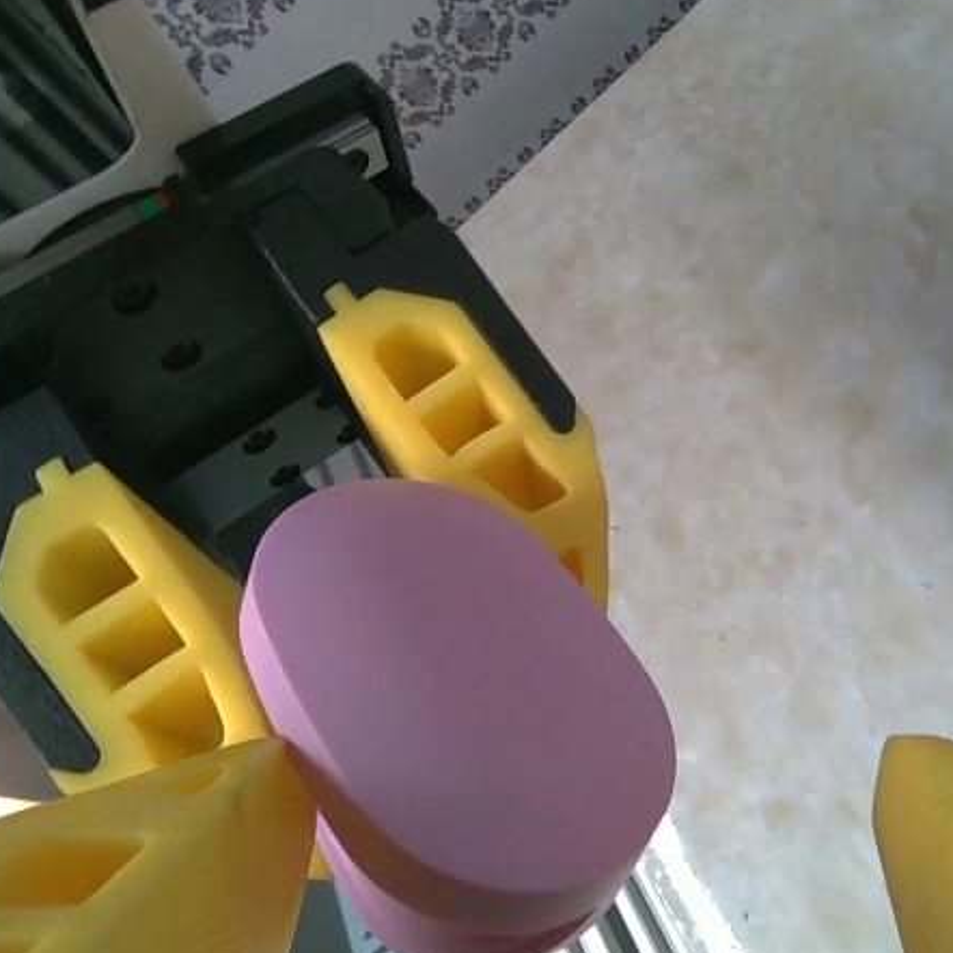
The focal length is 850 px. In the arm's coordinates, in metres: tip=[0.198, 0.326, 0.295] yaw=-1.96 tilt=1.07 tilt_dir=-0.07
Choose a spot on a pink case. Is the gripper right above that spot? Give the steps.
Pink case: at (475, 727)
Spot straight below the gripper: (599, 778)
Error right in the image ≈ -0.007 m
Error up in the image ≈ 0.004 m
Image right, in the arm's axes = (cos(yaw), sin(yaw)) = (cos(-1.96), sin(-1.96)) = (-0.379, -0.925)
Image up, in the arm's axes = (-sin(yaw), cos(yaw)) = (0.925, -0.379)
Move = error right × image right + error up × image up = -0.007 × (-0.379, -0.925) + 0.004 × (0.925, -0.379) = (0.006, 0.005) m
Target = tip + move = (0.198, 0.326) + (0.006, 0.005) = (0.204, 0.331) m
Length of the move = √(0.006² + 0.005²) = 0.008 m
Lined up (within 0.02 m)? 0.008 < 0.02, so yes
